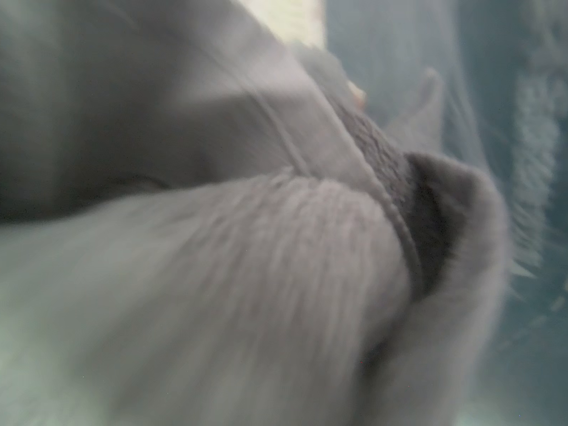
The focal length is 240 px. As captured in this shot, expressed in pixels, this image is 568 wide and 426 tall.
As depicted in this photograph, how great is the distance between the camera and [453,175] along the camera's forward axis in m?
0.07

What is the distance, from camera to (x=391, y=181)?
0.248ft

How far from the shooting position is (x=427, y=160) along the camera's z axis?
7.8cm

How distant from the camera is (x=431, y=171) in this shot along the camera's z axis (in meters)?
0.08
